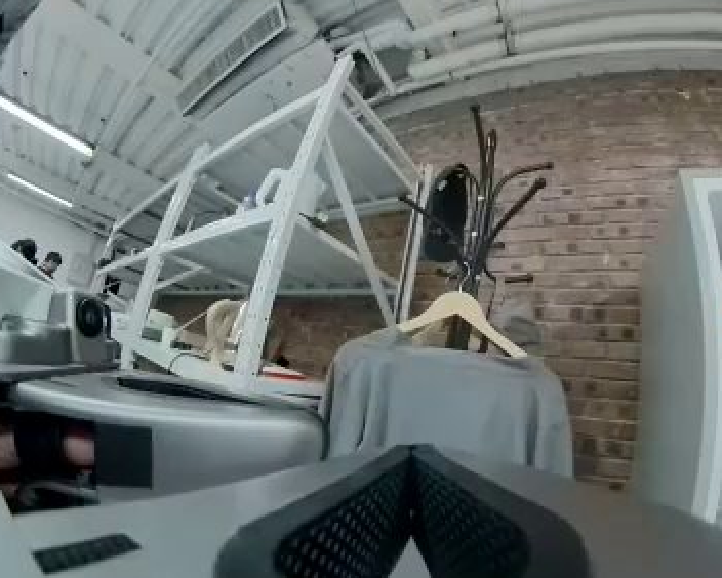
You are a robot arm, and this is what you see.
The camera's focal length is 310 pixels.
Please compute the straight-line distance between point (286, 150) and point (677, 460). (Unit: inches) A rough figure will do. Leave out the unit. 56
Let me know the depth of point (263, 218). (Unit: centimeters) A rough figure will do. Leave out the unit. 76
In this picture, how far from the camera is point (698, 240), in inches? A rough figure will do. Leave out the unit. 12
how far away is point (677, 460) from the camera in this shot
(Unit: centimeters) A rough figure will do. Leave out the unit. 30
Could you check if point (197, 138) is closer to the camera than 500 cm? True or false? True
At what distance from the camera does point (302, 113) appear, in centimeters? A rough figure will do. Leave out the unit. 92
